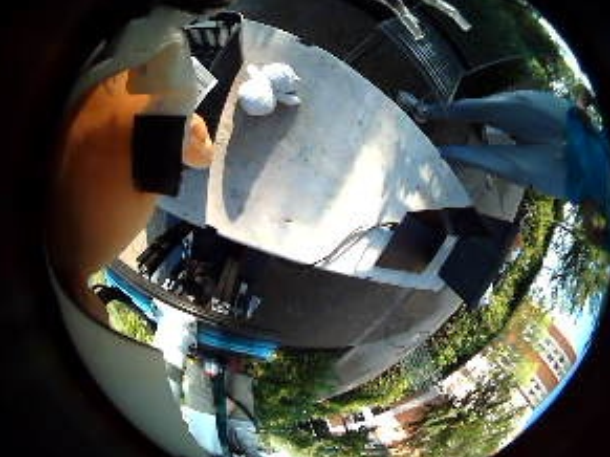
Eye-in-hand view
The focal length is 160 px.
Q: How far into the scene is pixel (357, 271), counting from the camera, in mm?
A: 589 mm
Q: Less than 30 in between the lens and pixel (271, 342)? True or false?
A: true
